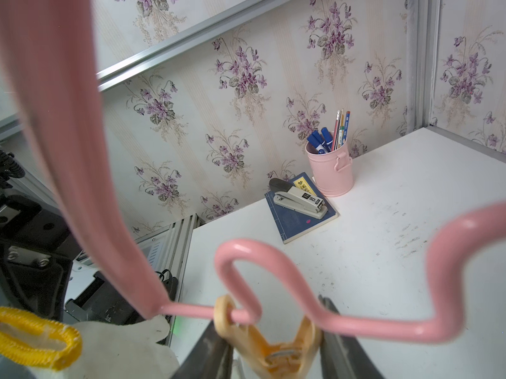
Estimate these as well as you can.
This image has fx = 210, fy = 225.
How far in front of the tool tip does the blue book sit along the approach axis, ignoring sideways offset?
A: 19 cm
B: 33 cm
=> B: 33 cm
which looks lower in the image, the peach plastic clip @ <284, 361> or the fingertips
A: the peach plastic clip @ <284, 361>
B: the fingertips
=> A: the peach plastic clip @ <284, 361>
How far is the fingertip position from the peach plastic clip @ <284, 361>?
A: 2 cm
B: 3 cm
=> A: 2 cm
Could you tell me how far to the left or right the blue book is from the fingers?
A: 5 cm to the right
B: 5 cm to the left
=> A: 5 cm to the right
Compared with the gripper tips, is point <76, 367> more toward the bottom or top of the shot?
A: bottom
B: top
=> A: bottom
